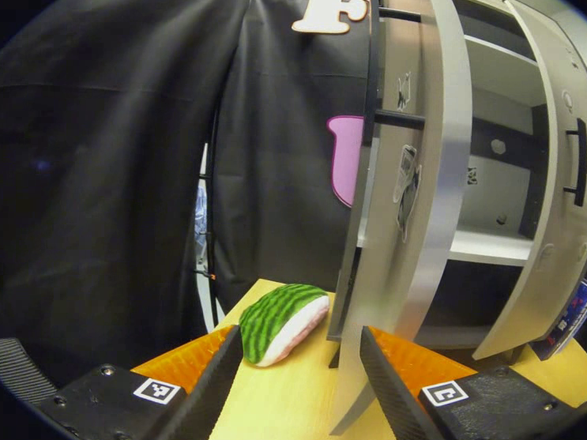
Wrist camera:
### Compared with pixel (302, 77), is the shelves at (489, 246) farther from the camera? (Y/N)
N

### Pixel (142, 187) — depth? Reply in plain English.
I'd estimate 498 millimetres.

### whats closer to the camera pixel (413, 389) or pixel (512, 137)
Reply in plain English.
Pixel (413, 389) is closest.

